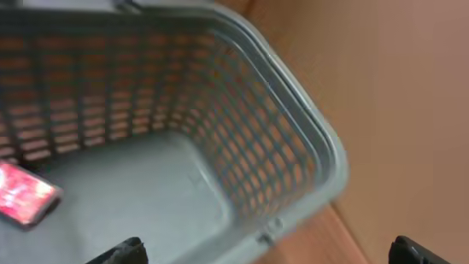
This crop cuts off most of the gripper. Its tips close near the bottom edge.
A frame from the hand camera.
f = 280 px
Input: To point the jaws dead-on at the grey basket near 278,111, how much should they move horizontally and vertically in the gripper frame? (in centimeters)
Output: right by 1.0 / down by 3.1
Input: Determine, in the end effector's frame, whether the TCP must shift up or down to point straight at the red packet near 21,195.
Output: down
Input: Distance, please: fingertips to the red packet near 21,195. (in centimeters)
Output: 40.9
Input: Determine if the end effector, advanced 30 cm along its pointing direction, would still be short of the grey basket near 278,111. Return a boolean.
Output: False
